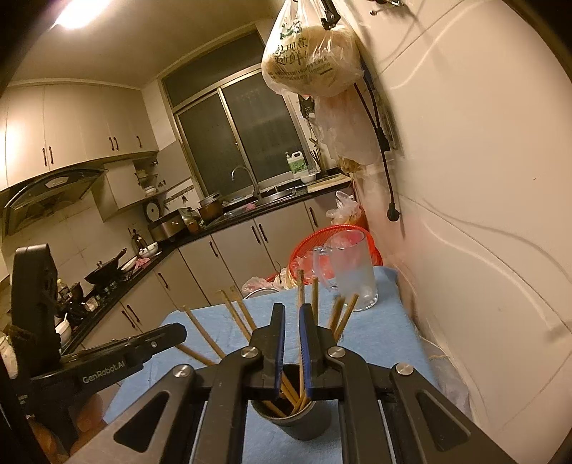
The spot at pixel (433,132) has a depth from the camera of twenty-five centimetres.
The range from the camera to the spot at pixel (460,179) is twenty-three centimetres.
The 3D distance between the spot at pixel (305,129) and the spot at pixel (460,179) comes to one hundred seventy-one centimetres.
